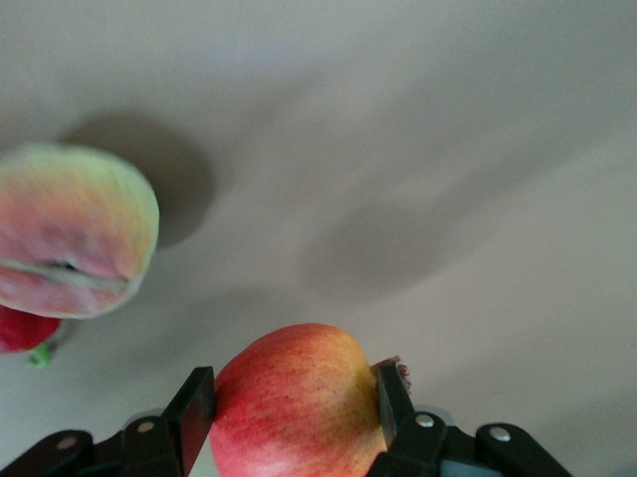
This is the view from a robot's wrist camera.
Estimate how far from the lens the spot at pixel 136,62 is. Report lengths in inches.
About 6.9 in from the camera.
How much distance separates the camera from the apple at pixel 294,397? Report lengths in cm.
Depth: 14.7 cm.
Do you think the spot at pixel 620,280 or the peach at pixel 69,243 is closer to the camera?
the peach at pixel 69,243
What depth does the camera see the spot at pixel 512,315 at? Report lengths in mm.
Its depth is about 292 mm.
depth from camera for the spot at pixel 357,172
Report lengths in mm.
Its depth is about 216 mm.
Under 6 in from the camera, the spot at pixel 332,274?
No
